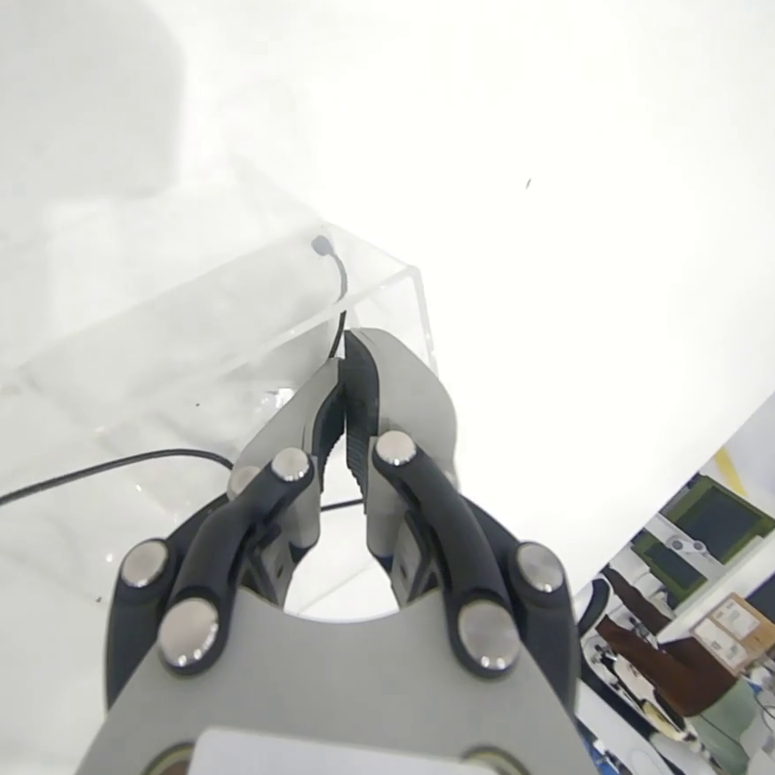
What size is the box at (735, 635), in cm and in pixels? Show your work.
True size ≈ 22.3 cm
Endpoints: (715, 656), (759, 612)
Apparent size = √((759 − 715)² + (656 − 612)²) = 62 px
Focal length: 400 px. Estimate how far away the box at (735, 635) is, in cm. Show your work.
Depth = focal length × true size / apparent size = 400 × 22.3 / 62 = 143.9 cm
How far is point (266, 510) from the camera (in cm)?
7.4
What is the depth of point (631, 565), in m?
2.39
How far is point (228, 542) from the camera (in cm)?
6.9
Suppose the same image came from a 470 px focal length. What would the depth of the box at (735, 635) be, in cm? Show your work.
Depth = focal length × true size / apparent size = 470 × 22.3 / 62 = 169.0 cm
